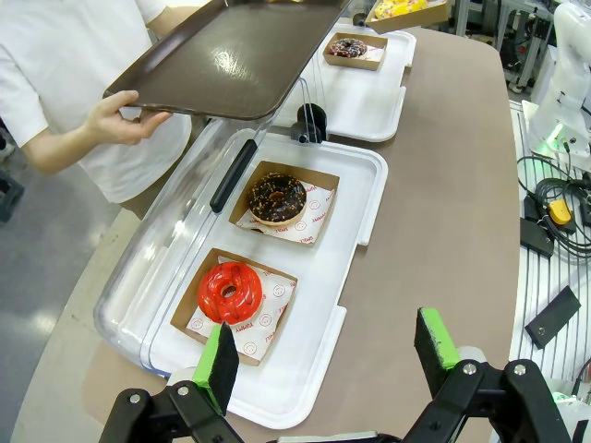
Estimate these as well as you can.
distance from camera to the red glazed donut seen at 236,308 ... 16.9 in.
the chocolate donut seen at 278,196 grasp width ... 3.6 in.
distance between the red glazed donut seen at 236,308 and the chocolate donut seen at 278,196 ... 7.5 in.
